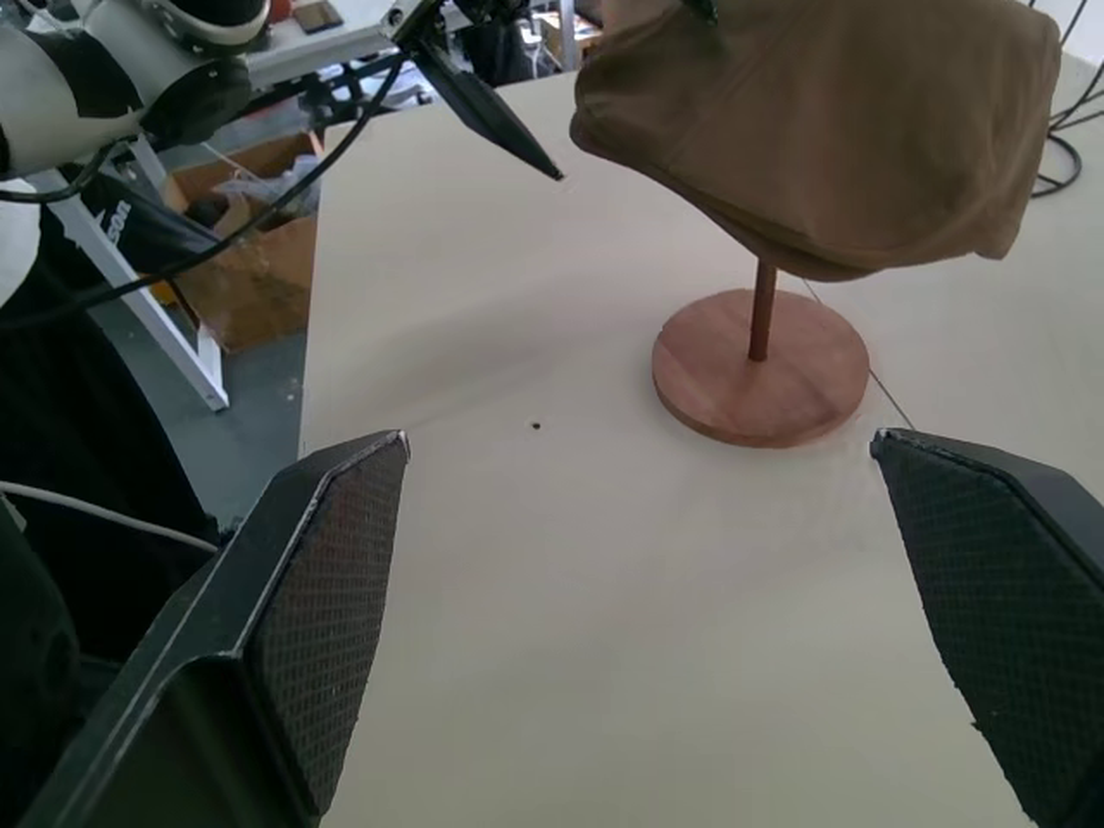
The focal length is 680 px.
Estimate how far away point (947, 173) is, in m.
0.29
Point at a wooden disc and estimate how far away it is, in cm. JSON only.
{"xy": [784, 401], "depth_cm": 43.2}
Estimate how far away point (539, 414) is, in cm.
46.5
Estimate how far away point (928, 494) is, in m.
0.09
